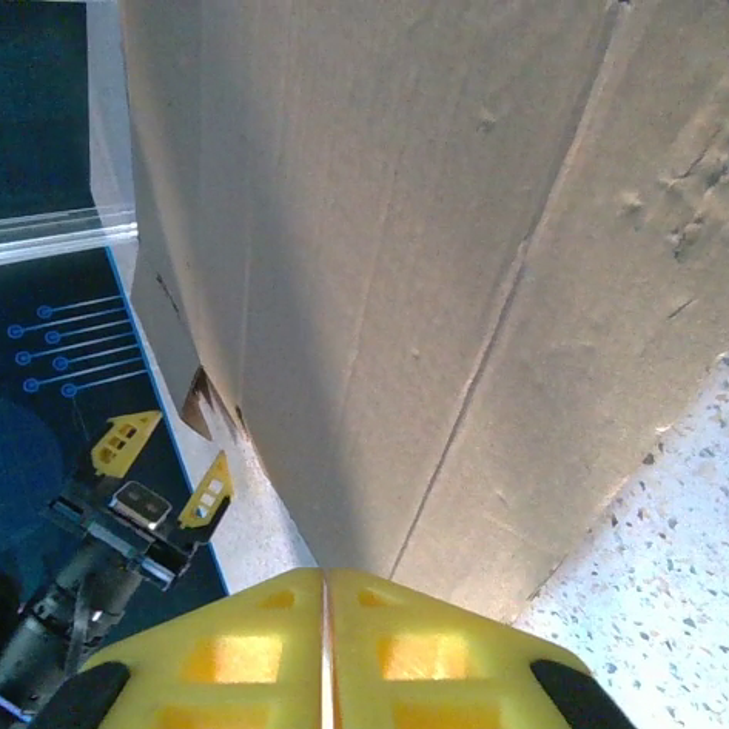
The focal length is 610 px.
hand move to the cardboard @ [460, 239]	right: 2 in, then up: 1 in, then forward: 4 in
